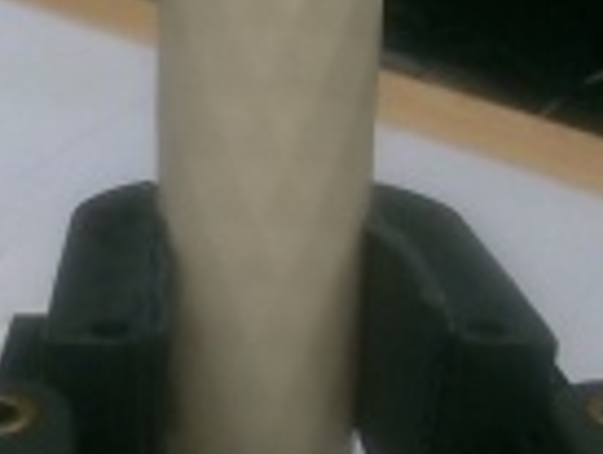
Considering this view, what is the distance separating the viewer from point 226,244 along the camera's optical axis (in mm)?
90

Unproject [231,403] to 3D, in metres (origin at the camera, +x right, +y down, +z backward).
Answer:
(-0.007, 0.017, -0.092)

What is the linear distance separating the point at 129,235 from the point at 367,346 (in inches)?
1.01

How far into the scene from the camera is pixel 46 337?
7.6 cm

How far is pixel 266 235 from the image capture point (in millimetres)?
90

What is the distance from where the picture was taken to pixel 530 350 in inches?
3.08

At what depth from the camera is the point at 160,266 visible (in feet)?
0.294

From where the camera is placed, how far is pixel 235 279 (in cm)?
9.0

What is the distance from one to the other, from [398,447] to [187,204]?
2.9 centimetres

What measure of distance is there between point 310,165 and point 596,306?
337mm

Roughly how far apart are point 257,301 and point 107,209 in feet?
0.072

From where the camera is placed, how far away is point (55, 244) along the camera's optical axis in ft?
1.283

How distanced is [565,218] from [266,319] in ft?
1.259

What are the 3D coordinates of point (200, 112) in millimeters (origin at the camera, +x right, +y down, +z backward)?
(-10, -11, -89)

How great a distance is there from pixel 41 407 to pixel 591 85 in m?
1.851

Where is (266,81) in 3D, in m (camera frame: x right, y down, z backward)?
(-0.003, -0.013, -0.087)

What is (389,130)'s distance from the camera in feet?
1.657

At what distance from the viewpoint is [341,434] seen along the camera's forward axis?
9.7cm
